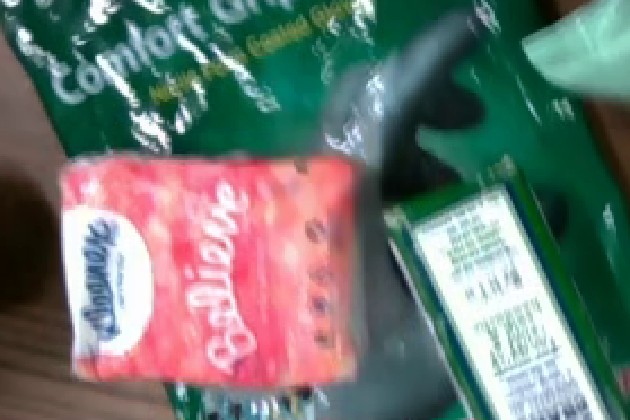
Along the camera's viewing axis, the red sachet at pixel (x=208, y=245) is 17.2 cm out.
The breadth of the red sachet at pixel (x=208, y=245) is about 7.0 cm.
